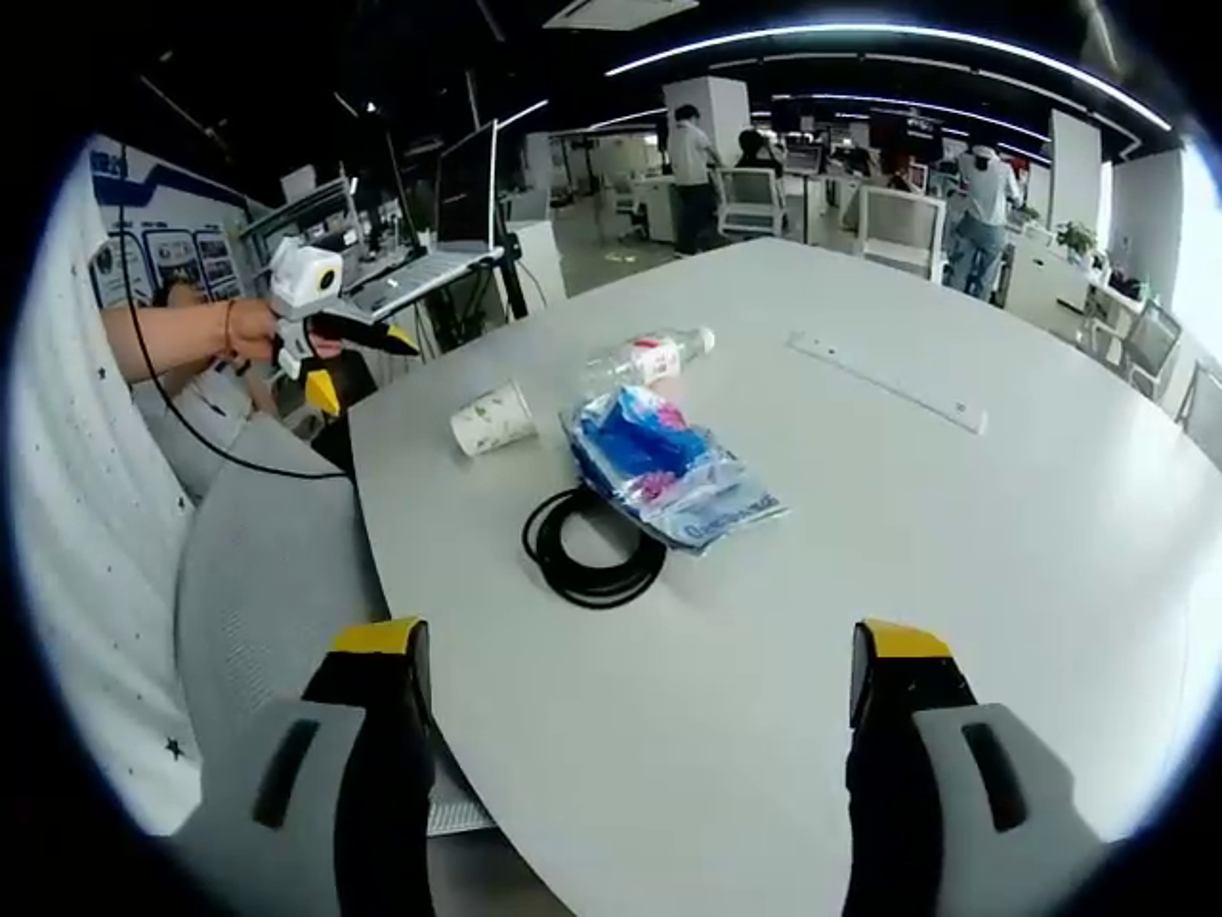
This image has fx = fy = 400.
Please work out how wide the small bottle is.
A) 5.6 centimeters
B) 11.4 centimeters
Answer:
A)
What's the camera depth reading for the blue tissue pack?
A) 19.3 centimeters
B) 12.3 centimeters
C) 30.4 centimeters
Answer:
C)
Tell me how far into the scene the white cup sits, measured from the camera.
A) 39.0 centimeters
B) 27.1 centimeters
Answer:
A)
Tell me how far into the scene the small bottle sits, measured from the camera.
A) 44.7 centimeters
B) 9.7 centimeters
C) 20.8 centimeters
Answer:
A)
Give the 3D distance separating the small bottle @ column 646, row 358 and the white power strip @ column 965, row 415.
A) 40.0 centimeters
B) 79.6 centimeters
C) 10.1 centimeters
D) 20.1 centimeters
Answer:
A)
